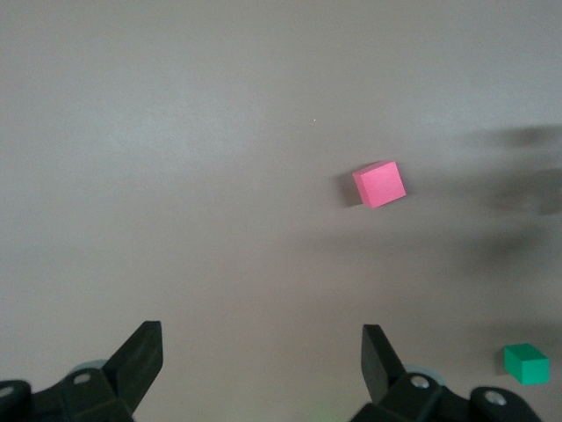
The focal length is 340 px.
the spot at (x=378, y=377) observed depth (cm) ... 12
viewer distance to the green cube at (x=525, y=363) (cm) ... 62
the red cube at (x=379, y=184) depth (cm) ... 55
